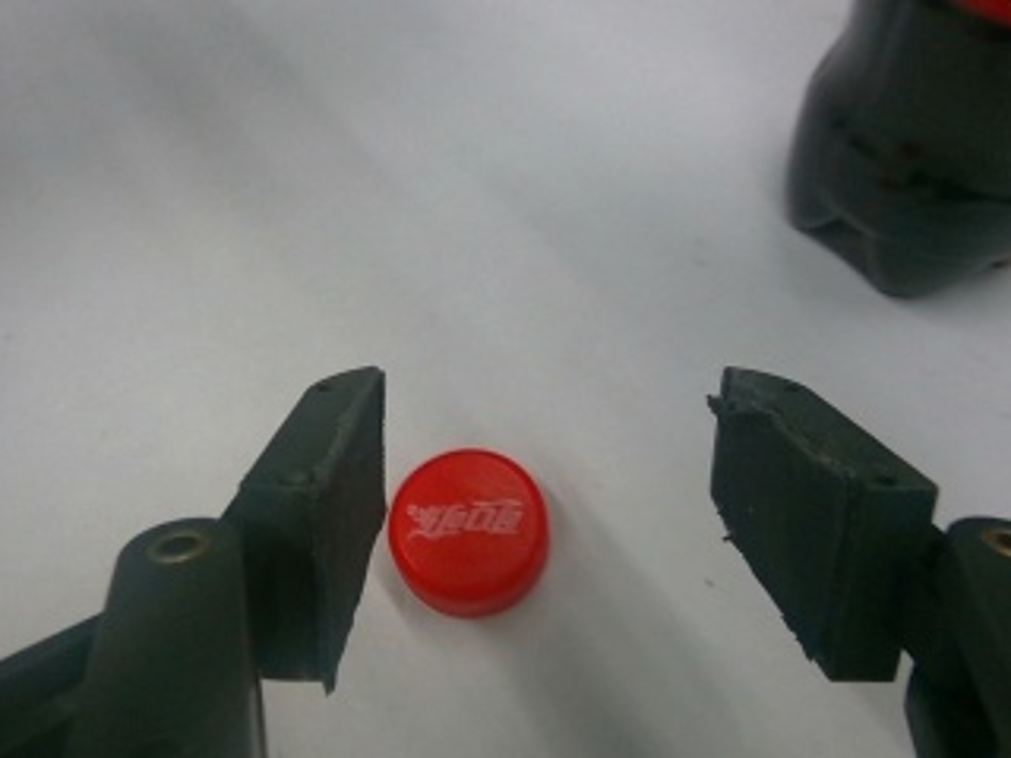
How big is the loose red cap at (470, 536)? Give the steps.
True size: about 2.9 cm
Endpoints: (444, 457), (495, 610)
Size in the image = sqrt((495 - 444)^2 + (610 - 457)^2) = 161 px
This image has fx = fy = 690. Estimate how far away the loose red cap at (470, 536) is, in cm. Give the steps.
Depth = focal length * true size / size in the image = 690 * 2.9 / 161 = 12.4 cm
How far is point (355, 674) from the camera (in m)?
0.124
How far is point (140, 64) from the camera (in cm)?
21.9
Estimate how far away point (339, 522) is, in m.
0.074
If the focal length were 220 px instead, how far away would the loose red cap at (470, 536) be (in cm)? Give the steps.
Depth = focal length * true size / size in the image = 220 * 2.9 / 161 = 4.0 cm
